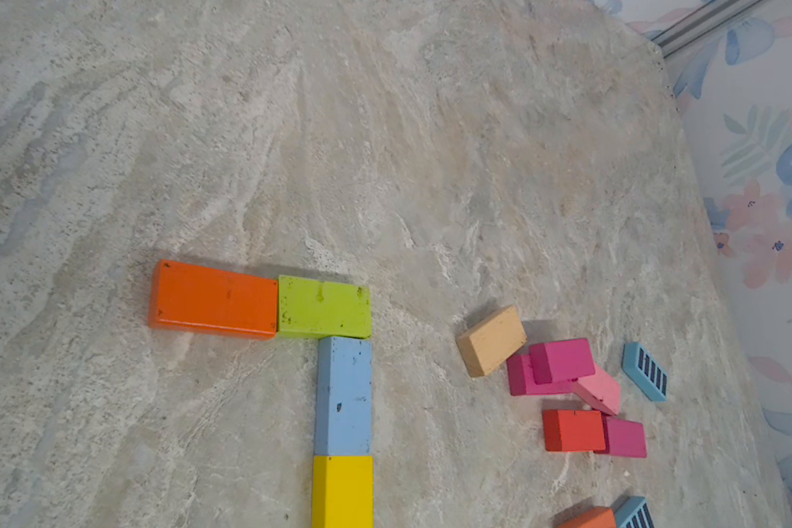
### How do the light blue block at (344,356) and the orange block at (208,301) compare, which is closer to the camera?
The orange block.

### The orange block at (208,301) less wide than 1 cm? Answer yes or no.
No.

### Can you tell whether the light blue block at (344,356) is broader than 2 cm? Answer yes or no.
Yes.

